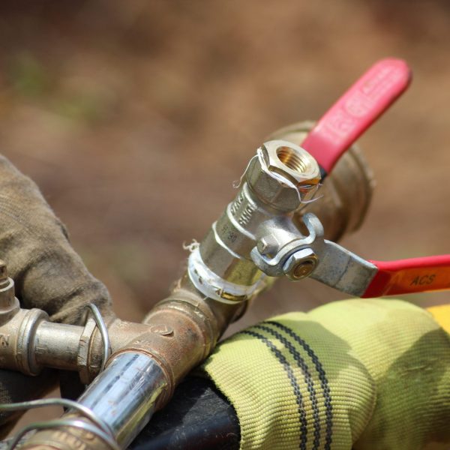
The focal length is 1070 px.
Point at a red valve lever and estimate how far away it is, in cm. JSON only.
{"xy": [357, 111], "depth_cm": 62.8}
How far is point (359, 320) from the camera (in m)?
0.576
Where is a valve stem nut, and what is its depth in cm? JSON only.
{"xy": [300, 264], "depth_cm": 50.0}
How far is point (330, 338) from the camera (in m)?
0.554
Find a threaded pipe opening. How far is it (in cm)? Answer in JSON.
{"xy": [292, 159], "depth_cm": 52.8}
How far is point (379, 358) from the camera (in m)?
0.557
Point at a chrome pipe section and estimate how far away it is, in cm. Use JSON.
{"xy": [126, 394], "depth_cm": 46.6}
